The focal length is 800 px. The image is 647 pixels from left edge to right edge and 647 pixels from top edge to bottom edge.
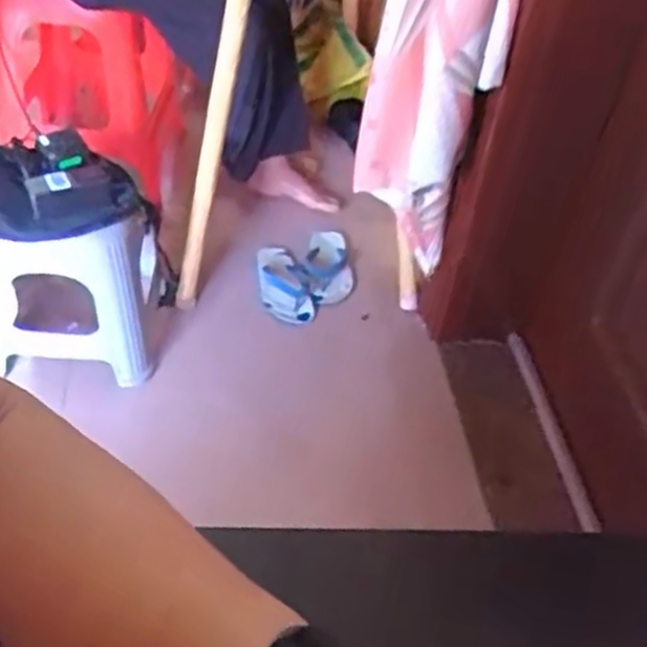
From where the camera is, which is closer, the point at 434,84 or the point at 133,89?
the point at 434,84

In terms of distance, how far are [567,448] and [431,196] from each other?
0.622m

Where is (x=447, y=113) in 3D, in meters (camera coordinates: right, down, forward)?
(0.187, -0.322, 1.280)

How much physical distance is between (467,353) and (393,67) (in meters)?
0.597

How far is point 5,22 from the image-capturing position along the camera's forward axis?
1.648 metres

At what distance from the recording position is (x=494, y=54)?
3.966 ft

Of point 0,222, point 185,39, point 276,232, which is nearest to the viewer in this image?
point 0,222

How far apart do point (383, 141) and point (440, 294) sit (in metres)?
0.420

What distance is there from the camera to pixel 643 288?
147.0 cm

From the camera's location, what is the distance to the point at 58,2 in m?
1.525

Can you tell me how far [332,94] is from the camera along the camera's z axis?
2225 mm

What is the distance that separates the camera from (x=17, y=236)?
4.169 ft

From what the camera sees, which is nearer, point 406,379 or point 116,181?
point 116,181

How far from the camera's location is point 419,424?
67.70 inches

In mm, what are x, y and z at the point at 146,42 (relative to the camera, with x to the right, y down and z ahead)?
(-416, -652, 1879)

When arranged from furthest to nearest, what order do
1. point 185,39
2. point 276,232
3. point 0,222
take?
point 276,232 > point 185,39 > point 0,222

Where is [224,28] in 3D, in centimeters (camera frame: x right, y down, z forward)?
(-19.1, -55.8, 154.8)

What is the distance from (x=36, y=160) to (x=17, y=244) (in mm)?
143

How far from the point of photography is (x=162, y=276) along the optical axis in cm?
163.3

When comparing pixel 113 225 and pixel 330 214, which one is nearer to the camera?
pixel 113 225

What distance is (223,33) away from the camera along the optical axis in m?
1.559

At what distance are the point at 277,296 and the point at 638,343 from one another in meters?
0.688

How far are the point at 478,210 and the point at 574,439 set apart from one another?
1.654 ft
